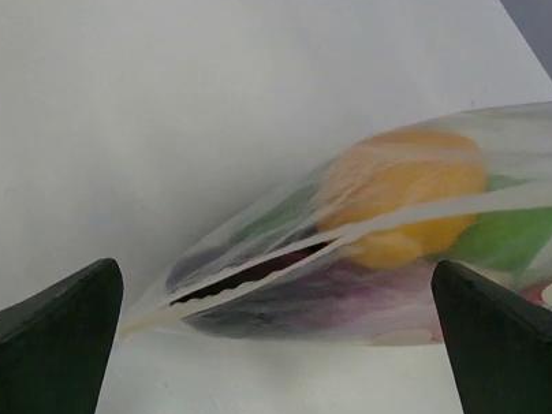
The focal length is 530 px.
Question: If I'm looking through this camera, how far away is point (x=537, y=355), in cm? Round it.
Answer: Somewhere near 9 centimeters.

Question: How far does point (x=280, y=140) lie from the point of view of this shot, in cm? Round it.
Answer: About 40 centimeters.

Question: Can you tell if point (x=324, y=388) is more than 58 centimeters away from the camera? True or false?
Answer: False

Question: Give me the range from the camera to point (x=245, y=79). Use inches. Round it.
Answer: Somewhere near 16 inches.

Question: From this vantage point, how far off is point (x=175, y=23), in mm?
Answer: The camera is 396 millimeters from point (x=175, y=23).

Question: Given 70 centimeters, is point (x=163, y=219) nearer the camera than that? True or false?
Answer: True

